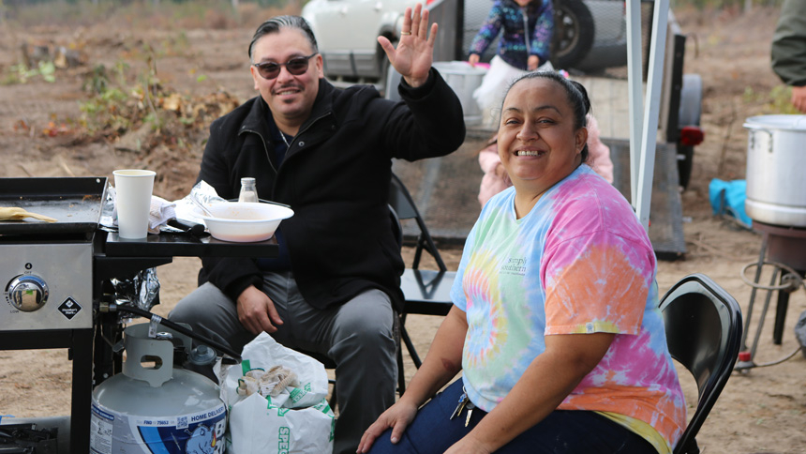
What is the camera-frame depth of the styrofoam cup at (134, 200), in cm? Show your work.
Edges: (134, 169), (134, 239)
Real span across the line of sight ≈ 17.7 cm
Span in pixels = 239 - 169 = 70 px
Focal length ≈ 790 px
Depth = focal length × real span / span in pixels = 790 × 17.7 / 70 = 199.8 cm
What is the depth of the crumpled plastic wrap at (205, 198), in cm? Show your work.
Edges: (177, 219), (210, 186)
Real span across the line of sight ≈ 13.5 cm
Span in pixels = √((210 - 177)² + (219 - 186)²) = 47 px
Depth = focal length × real span / span in pixels = 790 × 13.5 / 47 = 226.9 cm
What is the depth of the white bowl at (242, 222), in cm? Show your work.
Edges: (201, 216), (292, 216)
Real span across the line of sight ≈ 24.1 cm
Span in pixels = 292 - 201 = 91 px
Depth = focal length × real span / span in pixels = 790 × 24.1 / 91 = 209.2 cm
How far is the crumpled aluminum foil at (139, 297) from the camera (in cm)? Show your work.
Edges: (114, 300), (160, 287)
Real span across the line of sight ≈ 14.0 cm
Span in pixels = √((160 - 114)² + (300 - 287)²) = 48 px
Depth = focal length × real span / span in pixels = 790 × 14.0 / 48 = 230.4 cm
